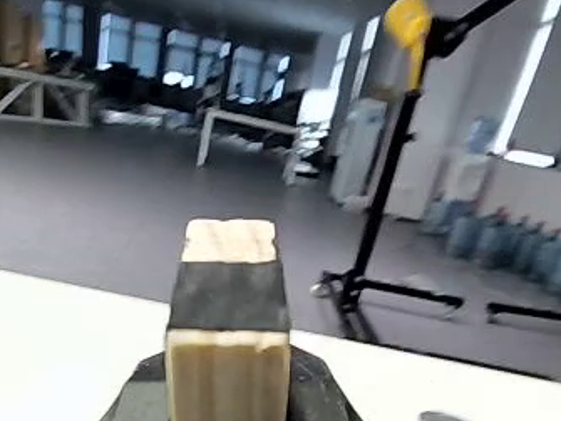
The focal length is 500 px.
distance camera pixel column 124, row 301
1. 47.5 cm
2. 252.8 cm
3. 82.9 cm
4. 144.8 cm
1.
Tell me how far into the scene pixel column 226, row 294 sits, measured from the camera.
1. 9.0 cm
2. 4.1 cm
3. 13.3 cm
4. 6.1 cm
4.
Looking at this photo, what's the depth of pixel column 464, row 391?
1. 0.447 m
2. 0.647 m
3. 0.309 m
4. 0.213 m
1.
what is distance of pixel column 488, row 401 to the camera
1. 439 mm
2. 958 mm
1.
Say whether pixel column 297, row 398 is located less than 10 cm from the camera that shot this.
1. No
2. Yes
2.
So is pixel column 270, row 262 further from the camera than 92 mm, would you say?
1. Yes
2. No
2.
